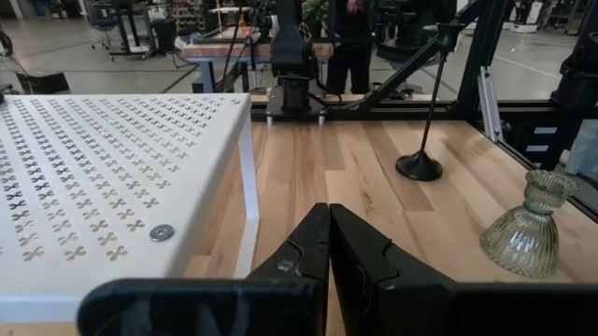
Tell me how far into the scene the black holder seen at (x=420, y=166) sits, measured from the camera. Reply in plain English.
Roughly 445 millimetres from the viewpoint.
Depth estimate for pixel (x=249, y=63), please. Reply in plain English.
Maybe 1586 millimetres.
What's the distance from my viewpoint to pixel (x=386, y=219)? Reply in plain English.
About 365 millimetres from the camera.
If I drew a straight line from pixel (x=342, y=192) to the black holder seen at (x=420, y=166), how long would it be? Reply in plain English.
They're about 128 millimetres apart.
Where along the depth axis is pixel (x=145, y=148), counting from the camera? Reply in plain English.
193 millimetres, roughly.
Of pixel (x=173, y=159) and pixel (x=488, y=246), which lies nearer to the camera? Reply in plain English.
Going with pixel (x=173, y=159).
